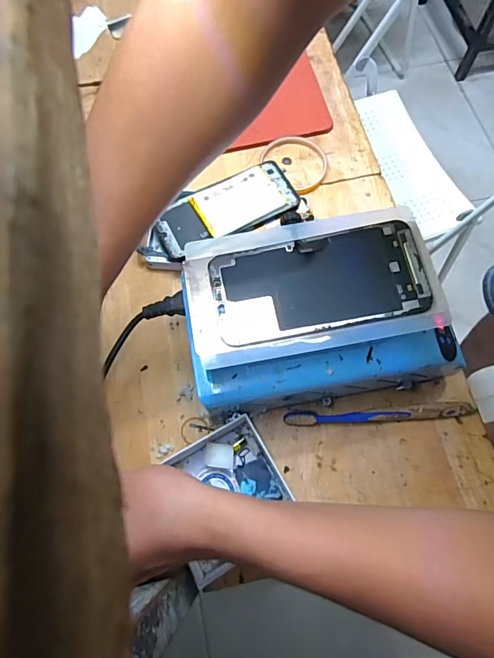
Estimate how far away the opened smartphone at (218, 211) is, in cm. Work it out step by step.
Edges: (159, 239), (289, 181)
Real size across the line of sight ≈ 16.2 cm
Size in pixels = √((289 - 159)² + (239 - 181)²) = 142 px
Focal length ≈ 420 px
Distance = focal length × real size / size in pixels = 420 × 16.2 / 142 = 47.9 cm
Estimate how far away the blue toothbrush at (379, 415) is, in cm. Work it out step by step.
Edges: (283, 418), (475, 410)
Real size across the line of sight ≈ 19.1 cm
Size in pixels = √((475 - 283)² + (418 - 410)²) = 192 px
Distance = focal length × real size / size in pixels = 420 × 19.1 / 192 = 41.8 cm
